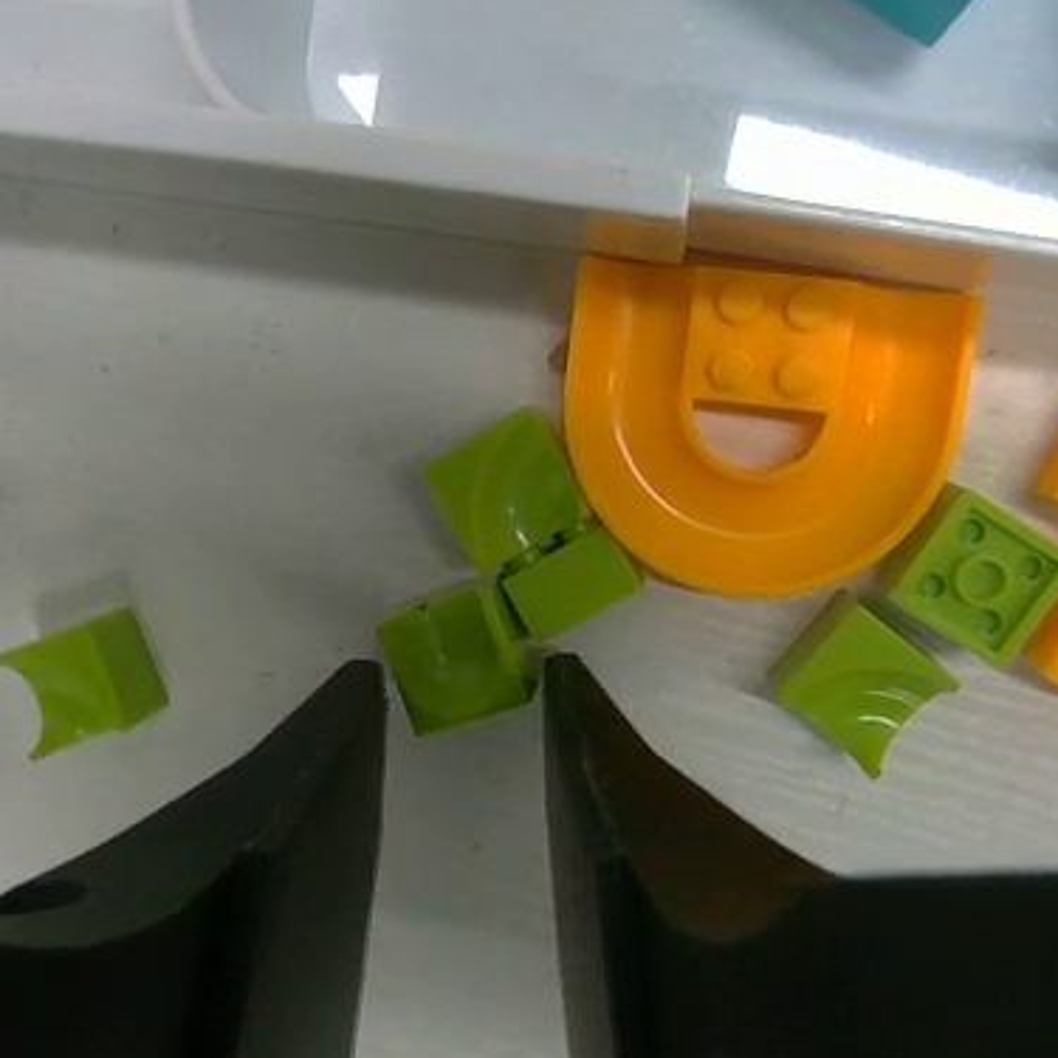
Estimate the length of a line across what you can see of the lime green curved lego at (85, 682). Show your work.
Physical size ~ 1.6 cm
Edges: (37, 701), (151, 658)
Size in the image = sqrt((151 - 37)**2 + (701 - 658)**2) = 122 px
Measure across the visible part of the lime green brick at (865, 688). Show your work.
Physical size ~ 1.6 cm
Edges: (803, 636), (904, 721)
Size in the image = sqrt((904 - 803)**2 + (721 - 636)**2) = 132 px
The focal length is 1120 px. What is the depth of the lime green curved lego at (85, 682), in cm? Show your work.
Depth = focal length * physical size / size in the image = 1120 * 1.6 / 122 = 14.7 cm
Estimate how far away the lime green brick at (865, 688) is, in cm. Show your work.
Depth = focal length * physical size / size in the image = 1120 * 1.6 / 132 = 13.6 cm
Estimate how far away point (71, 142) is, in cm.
10.9
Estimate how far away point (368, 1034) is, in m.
0.165
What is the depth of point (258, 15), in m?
0.124
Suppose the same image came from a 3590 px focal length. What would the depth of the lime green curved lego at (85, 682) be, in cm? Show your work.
Depth = focal length * physical size / size in the image = 3590 * 1.6 / 122 = 47.1 cm
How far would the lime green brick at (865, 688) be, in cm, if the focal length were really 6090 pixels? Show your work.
Depth = focal length * physical size / size in the image = 6090 * 1.6 / 132 = 73.8 cm
